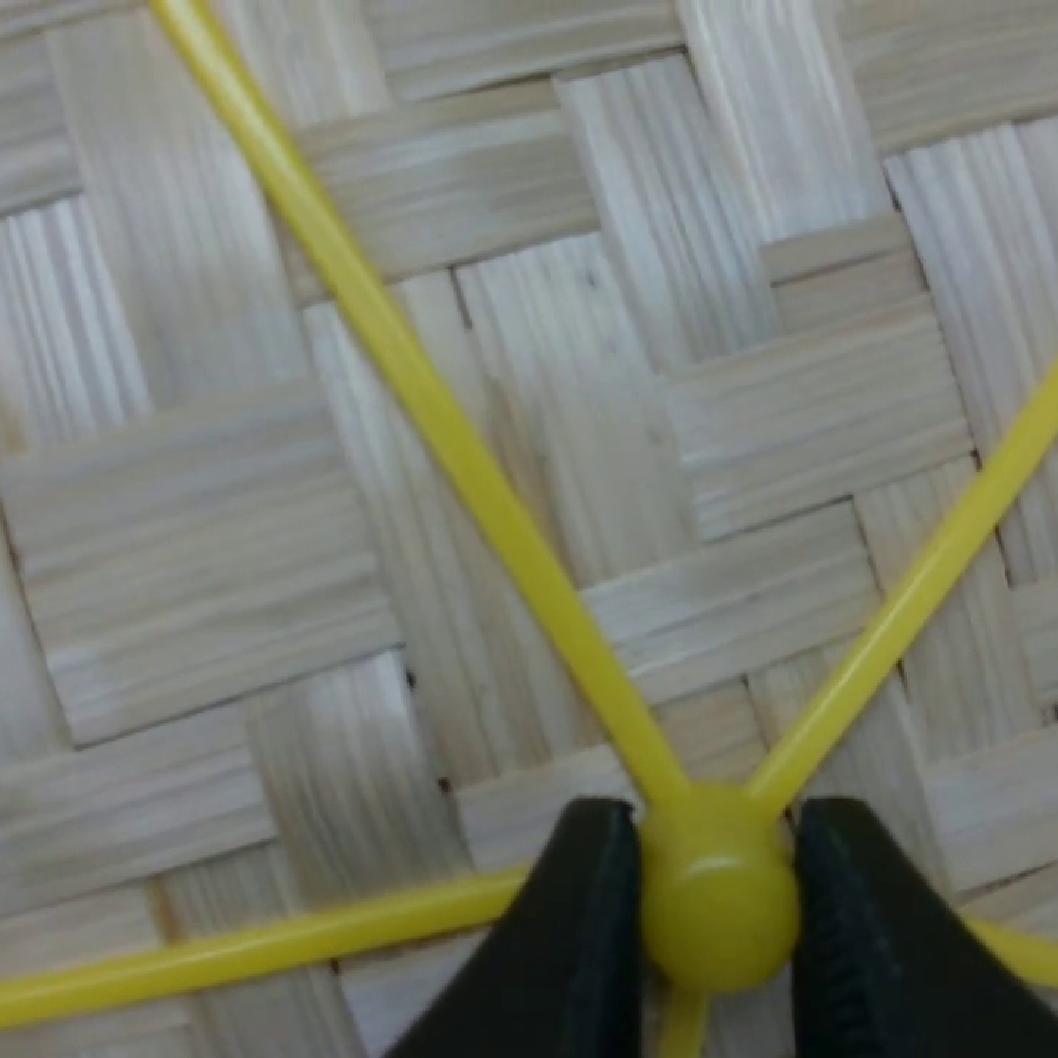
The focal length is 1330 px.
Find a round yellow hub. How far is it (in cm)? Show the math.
Pixel: (717, 861)
Endpoints: (718, 786), (721, 992)
Apparent span = √((721 − 718)² + (992 − 786)²) = 206 px
Physical span ≈ 1.7 cm
Distance from the camera = focal length × physical span / apparent span = 1330 × 1.7 / 206 = 11.0 cm
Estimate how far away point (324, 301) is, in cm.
11.0
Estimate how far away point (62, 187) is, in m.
0.108
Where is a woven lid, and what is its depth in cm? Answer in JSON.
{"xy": [143, 700], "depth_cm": 10.9}
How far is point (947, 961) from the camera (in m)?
0.086
